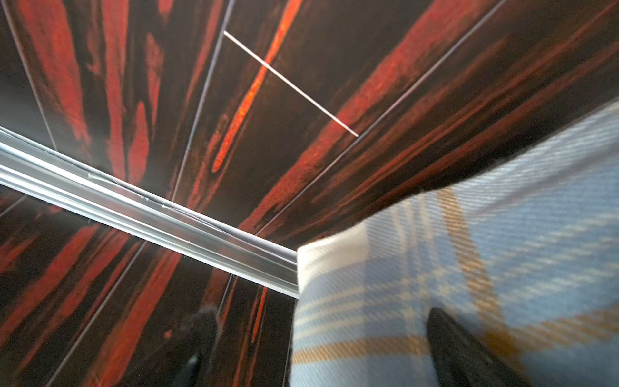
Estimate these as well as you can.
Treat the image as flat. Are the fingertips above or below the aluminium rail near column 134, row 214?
below
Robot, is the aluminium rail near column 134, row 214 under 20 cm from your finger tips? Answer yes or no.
no
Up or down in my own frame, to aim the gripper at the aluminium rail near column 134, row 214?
down
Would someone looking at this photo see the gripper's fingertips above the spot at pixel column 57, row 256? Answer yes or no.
no
